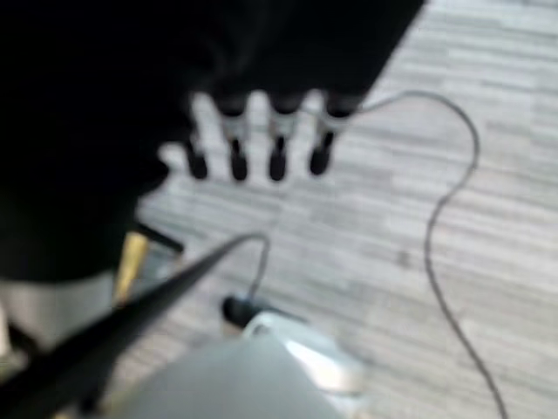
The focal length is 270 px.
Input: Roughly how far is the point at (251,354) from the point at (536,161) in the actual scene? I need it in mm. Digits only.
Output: 842
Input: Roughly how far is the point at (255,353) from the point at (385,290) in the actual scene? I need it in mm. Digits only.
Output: 499
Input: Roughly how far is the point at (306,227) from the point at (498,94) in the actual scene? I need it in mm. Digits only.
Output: 632
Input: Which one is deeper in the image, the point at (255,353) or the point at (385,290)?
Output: point at (385,290)
